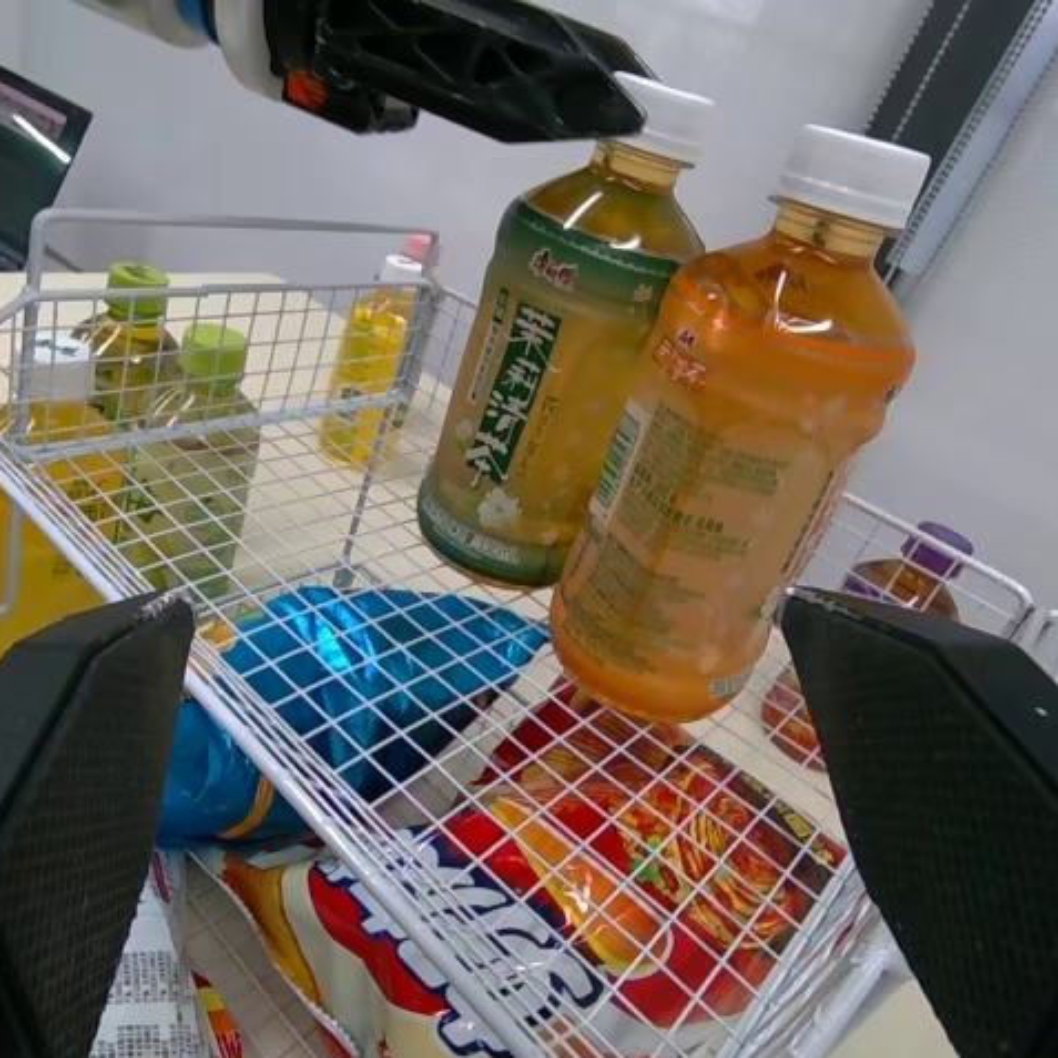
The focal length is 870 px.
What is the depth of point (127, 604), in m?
0.090
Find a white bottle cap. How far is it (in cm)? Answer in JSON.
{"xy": [837, 171], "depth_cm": 19.9}
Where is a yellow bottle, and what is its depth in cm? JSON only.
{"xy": [779, 360], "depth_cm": 19.5}
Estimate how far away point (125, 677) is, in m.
0.079
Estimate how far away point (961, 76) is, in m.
0.623
